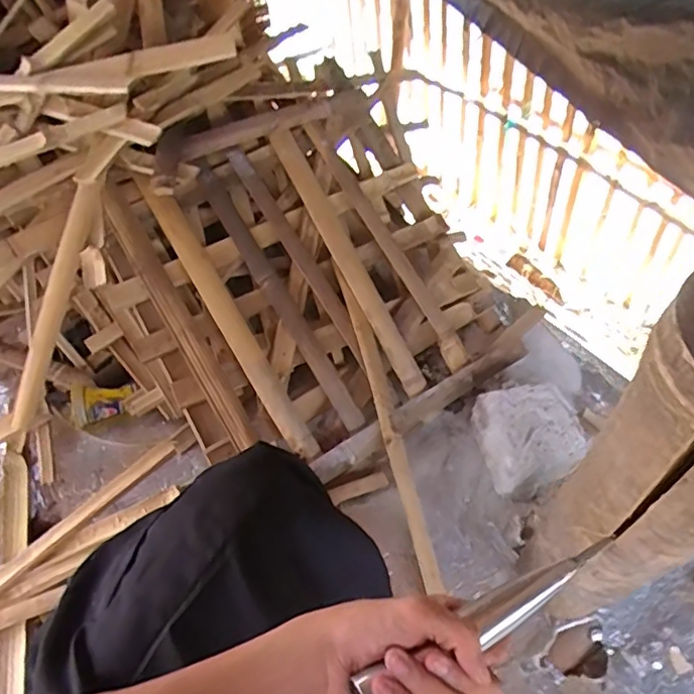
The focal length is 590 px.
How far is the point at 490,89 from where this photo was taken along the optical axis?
180.3 centimetres

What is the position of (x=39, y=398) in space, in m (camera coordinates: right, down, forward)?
(-0.375, 0.064, 0.719)

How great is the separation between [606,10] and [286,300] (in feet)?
2.89

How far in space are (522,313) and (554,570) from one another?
0.60 meters

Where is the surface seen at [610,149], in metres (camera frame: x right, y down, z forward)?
(0.691, -0.517, 1.542)

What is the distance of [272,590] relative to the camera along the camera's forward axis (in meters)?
0.52

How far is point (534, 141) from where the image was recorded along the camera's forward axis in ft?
5.67

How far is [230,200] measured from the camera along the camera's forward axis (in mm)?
882

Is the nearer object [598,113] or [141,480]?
[141,480]

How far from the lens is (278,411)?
2.580 feet

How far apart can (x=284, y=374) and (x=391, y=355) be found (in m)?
0.15

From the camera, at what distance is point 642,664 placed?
653mm

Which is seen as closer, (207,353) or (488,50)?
(207,353)

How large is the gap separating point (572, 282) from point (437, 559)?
51.62 inches

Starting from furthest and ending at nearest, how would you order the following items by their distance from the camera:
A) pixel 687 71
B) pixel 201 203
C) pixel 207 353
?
pixel 687 71
pixel 201 203
pixel 207 353

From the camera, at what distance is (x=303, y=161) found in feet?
3.04

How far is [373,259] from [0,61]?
643 millimetres

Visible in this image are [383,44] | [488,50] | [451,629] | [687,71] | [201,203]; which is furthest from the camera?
[383,44]

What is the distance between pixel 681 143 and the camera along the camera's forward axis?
1.16 meters

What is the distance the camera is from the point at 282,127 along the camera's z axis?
0.90 meters

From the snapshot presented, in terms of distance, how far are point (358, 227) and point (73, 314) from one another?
0.47m

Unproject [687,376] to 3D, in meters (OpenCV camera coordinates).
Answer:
(0.165, 0.014, 0.286)
